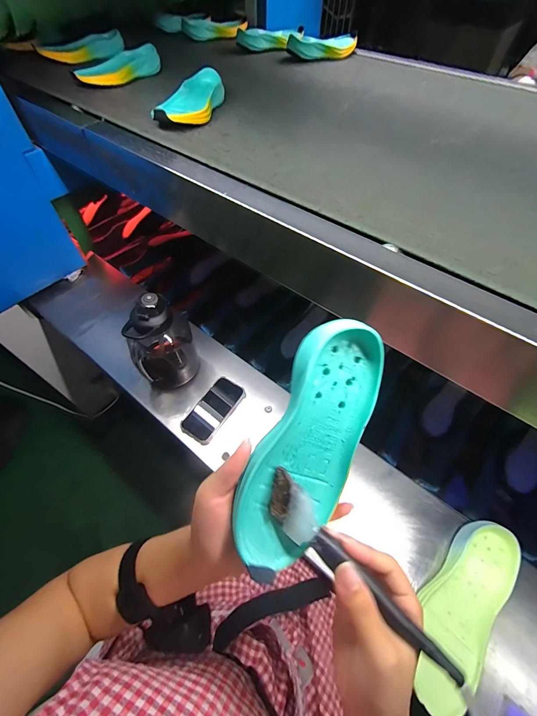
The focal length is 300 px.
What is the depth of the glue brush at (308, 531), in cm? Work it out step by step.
Opposite edges: (274, 473), (462, 688)
Real size across the line of sight ≈ 20.7 cm
Size in pixels = √((462 − 274)² + (688 − 473)²) = 286 px
Depth = focal length × real size ÷ size in pixels = 300 × 20.7 ÷ 286 = 21.7 cm
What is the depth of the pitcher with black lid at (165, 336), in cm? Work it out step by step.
Opposite edges: (143, 293), (180, 388)
Real size across the line of sight ≈ 21.7 cm
Size in pixels = √((180 − 143)² + (388 − 293)²) = 102 px
Depth = focal length × real size ÷ size in pixels = 300 × 21.7 ÷ 102 = 63.8 cm
